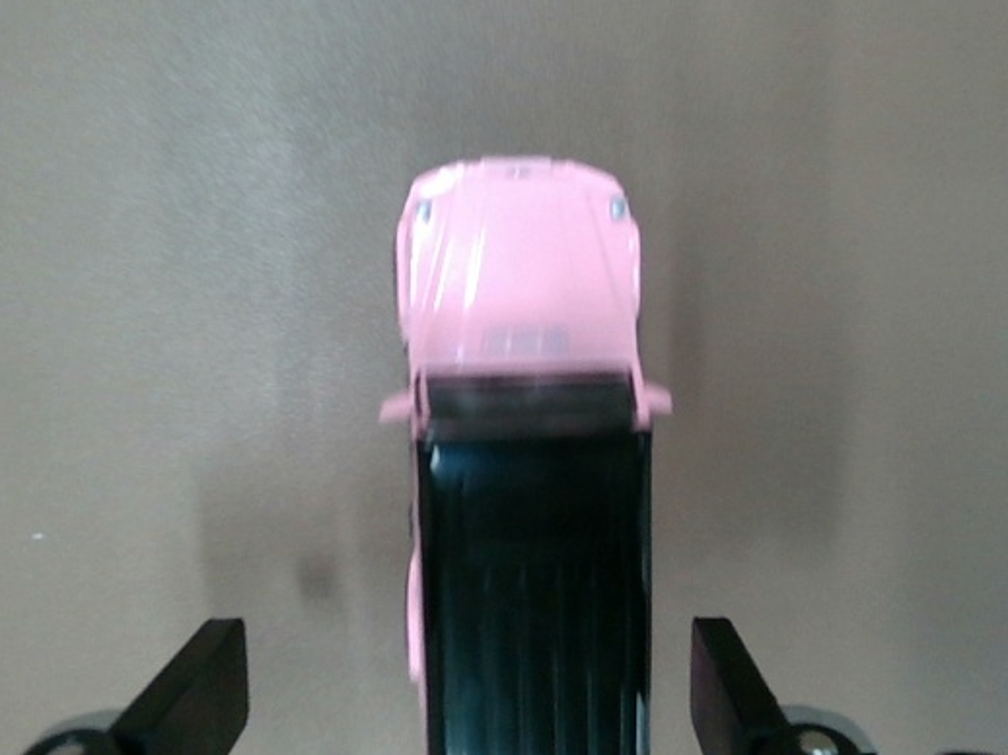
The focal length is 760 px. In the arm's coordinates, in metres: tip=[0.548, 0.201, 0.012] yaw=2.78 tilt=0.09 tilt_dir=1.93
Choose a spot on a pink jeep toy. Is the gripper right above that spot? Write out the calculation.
Pink jeep toy: pixel (526, 405)
Going straight down, the gripper lands at: (470, 632)
Error right in the picture ≈ 0.011 m
Error up in the picture ≈ 0.059 m
Picture right, in the arm's axes = (cos(yaw), sin(yaw)) = (cos(2.78), sin(2.78)) = (-0.935, 0.354)
Picture up, in the arm's axes = (-sin(yaw), cos(yaw)) = (-0.354, -0.935)
Move = error right × picture right + error up × picture up = 0.011 × (-0.935, 0.354) + 0.059 × (-0.354, -0.935) = (-0.031, -0.051) m
New position = tip + move = (0.548, 0.201) + (-0.031, -0.051) = (0.517, 0.150) m
Distance to move = √((-0.031)² + (-0.051)²) = 0.060 m
Lined up (within 0.02 m)? 0.060 ≥ 0.02, so no
